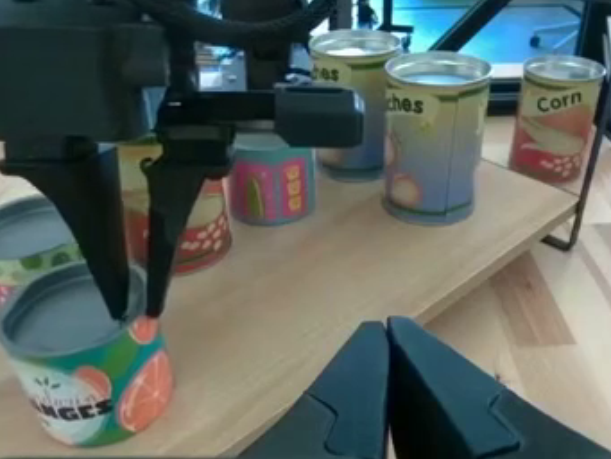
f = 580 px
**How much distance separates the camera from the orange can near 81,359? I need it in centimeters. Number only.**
23

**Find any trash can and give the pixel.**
not in the image

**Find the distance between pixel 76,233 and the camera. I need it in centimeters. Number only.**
23

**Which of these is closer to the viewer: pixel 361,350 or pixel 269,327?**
pixel 361,350

